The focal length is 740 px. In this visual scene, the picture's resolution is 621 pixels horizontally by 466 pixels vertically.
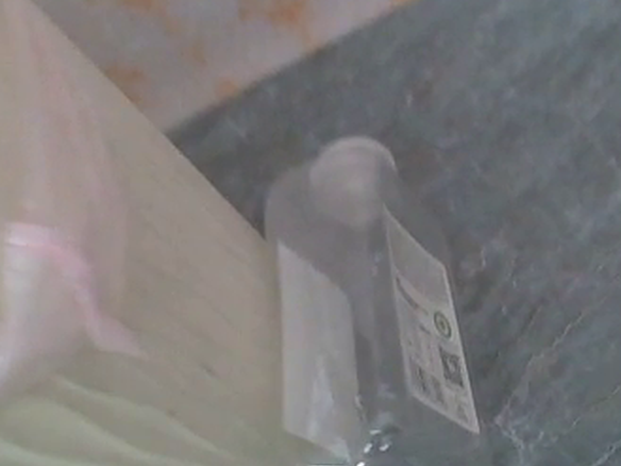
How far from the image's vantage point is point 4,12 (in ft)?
0.69

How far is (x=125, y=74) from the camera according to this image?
53.4 cm

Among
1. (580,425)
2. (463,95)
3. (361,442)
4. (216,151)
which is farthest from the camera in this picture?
(216,151)

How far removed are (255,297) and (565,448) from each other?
5.37 inches

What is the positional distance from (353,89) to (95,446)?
0.988ft

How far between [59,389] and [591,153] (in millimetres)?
257

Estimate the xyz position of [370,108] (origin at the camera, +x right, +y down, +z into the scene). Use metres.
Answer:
(0.037, -0.075, 0.448)

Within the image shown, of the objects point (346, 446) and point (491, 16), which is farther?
point (491, 16)

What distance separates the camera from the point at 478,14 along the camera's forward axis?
44.1 centimetres

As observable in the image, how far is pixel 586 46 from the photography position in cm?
38.1

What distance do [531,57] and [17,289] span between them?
30.8 cm

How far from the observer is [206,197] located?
0.983 feet

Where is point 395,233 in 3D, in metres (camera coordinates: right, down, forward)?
(0.036, 0.000, 0.309)

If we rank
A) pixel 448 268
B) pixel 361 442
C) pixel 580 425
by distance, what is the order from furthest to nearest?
pixel 448 268, pixel 580 425, pixel 361 442

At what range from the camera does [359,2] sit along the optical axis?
49.8cm

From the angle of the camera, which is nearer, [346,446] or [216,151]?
[346,446]

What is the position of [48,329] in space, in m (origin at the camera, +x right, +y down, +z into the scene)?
(-0.061, 0.023, 0.181)

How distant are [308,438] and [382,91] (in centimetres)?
25.6

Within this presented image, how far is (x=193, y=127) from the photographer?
53.9 centimetres

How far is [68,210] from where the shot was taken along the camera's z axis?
0.19 metres

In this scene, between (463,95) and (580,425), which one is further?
(463,95)

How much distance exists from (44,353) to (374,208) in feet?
0.53

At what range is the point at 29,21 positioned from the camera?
0.22 m
